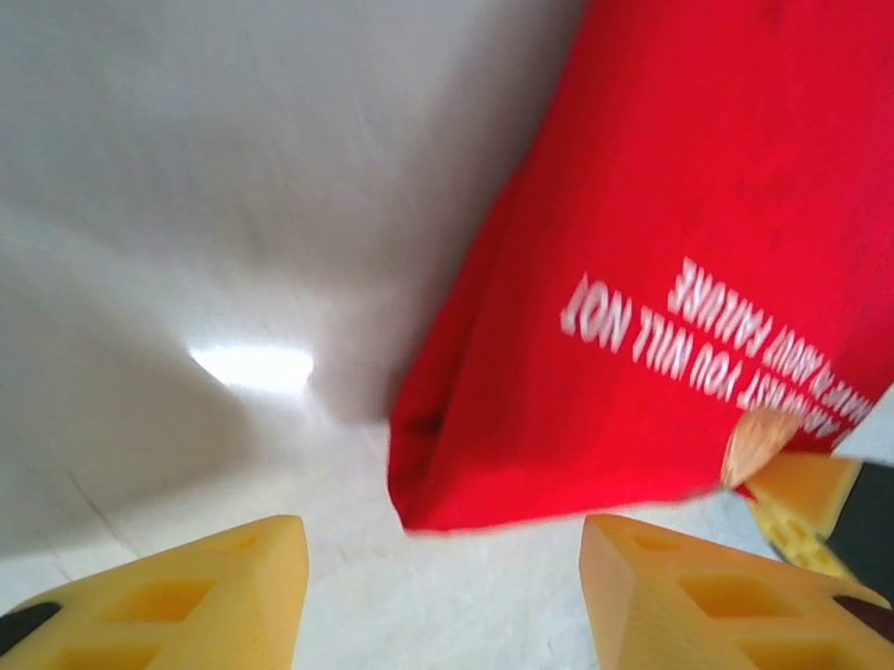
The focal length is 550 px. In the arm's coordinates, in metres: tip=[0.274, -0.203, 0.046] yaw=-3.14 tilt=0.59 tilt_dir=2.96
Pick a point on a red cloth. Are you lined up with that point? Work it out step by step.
Red cloth: at (678, 268)
Going straight down, the gripper lands at: (401, 491)
Error right in the picture ≈ 0.063 m
Error up in the picture ≈ 0.032 m
Picture right, in the arm's axes = (cos(yaw), sin(yaw)) = (cos(-3.14), sin(-3.14)) = (-1.000, -0.002)
Picture up, in the arm's axes = (-sin(yaw), cos(yaw)) = (0.002, -1.000)
Move = error right × picture right + error up × picture up = 0.063 × (-1.000, -0.002) + 0.032 × (0.002, -1.000) = (-0.063, -0.032) m
Target = tip + move = (0.274, -0.203) + (-0.063, -0.032) = (0.211, -0.235) m
Length of the move = √((-0.063)² + (-0.032)²) = 0.071 m
Lined up (within 0.02 m)? 0.071 ≥ 0.02, so no
